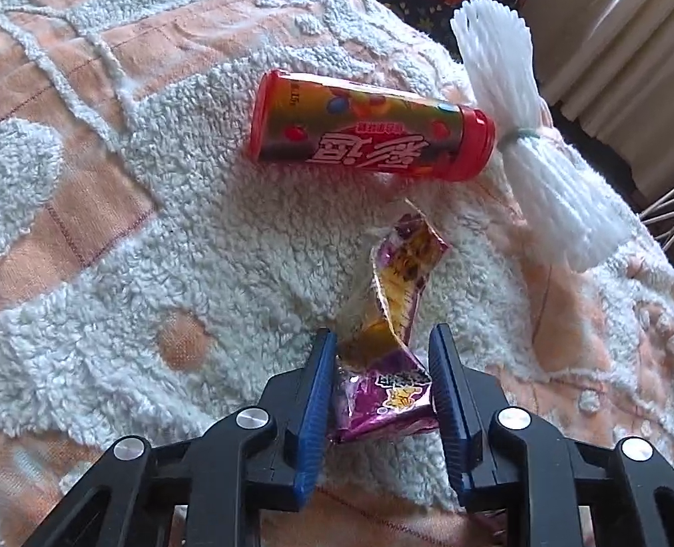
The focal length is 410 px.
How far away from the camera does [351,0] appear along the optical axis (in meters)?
0.204

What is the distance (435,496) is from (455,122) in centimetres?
13.1

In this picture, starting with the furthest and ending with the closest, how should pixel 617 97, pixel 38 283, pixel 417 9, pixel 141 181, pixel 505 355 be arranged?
pixel 617 97
pixel 417 9
pixel 505 355
pixel 141 181
pixel 38 283

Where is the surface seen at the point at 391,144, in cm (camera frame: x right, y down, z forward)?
(1.9, -4.5, 13.9)

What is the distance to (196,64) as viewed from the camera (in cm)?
14.1

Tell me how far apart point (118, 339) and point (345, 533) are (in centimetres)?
8.2

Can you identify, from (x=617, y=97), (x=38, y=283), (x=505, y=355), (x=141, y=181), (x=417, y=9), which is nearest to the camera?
(x=38, y=283)

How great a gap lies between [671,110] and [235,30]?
1.328 metres

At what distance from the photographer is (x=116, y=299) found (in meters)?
0.104

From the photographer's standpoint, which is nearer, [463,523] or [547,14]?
[463,523]

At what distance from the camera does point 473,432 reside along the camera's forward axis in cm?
7.4

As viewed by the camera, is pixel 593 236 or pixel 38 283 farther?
pixel 593 236

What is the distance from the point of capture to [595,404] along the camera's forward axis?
0.462ft

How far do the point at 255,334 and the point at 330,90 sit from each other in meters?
0.081

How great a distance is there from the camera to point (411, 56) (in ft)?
0.653

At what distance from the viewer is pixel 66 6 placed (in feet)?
0.474

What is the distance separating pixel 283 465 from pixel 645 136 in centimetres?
141.2

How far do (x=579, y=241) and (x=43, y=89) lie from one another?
217 mm

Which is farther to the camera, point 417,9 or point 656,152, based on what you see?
point 656,152

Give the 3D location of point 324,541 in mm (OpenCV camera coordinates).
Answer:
(-5, 75, 97)

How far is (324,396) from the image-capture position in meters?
0.097

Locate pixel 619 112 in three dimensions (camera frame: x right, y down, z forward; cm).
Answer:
(85.5, -48.4, 96.2)

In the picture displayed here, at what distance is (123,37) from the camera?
14.0 cm
